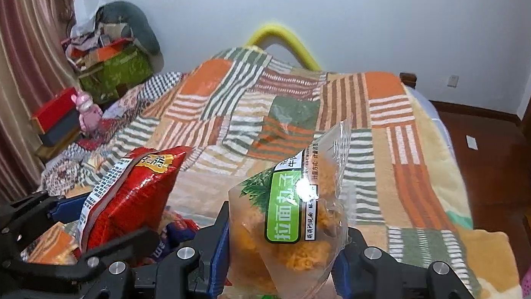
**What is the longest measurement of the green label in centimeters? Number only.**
3

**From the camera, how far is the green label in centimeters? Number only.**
8

